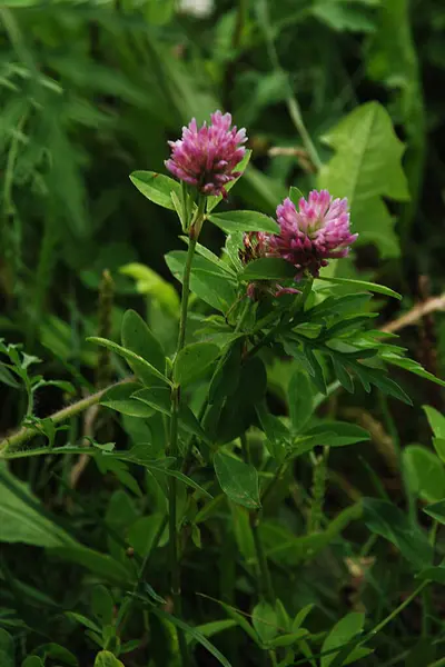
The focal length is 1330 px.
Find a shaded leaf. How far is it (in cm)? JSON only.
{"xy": [237, 480], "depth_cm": 48.2}
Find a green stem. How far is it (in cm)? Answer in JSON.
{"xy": [174, 427], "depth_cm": 48.4}
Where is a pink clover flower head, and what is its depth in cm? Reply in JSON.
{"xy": [313, 232], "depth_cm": 45.4}
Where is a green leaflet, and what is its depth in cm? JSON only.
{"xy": [367, 173], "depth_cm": 70.6}
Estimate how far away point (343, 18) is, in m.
0.870
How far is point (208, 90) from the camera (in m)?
0.883
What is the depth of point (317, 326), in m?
0.486
